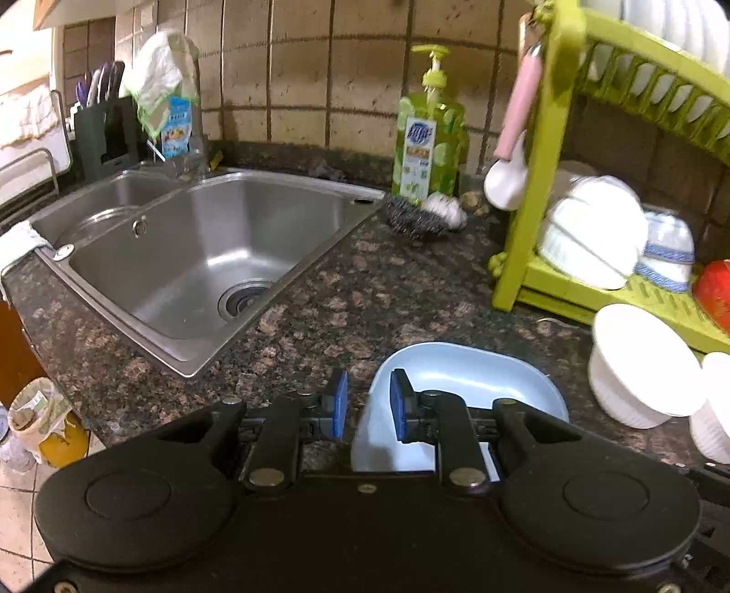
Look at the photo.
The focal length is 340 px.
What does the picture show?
A kitchen counter with a metal sink, a dish rack and some dishes, seen past a black two-fingered gripper.
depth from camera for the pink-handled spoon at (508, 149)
Around 265 mm
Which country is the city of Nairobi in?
Nairobi is in Kenya.
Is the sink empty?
Yes, it looks empty.
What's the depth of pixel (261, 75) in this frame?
Around 603 mm
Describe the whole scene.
A dark speckled countertop runs along a brown tiled wall, with a stainless steel sink on the left and a green dish rack holding white dishes on the right. A pump bottle stands by the wall, and a light blue basin and white bowls sit nearer the camera. Black gripper parts with blue tips fill the bottom of the view.
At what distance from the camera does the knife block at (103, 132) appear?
Around 665 mm
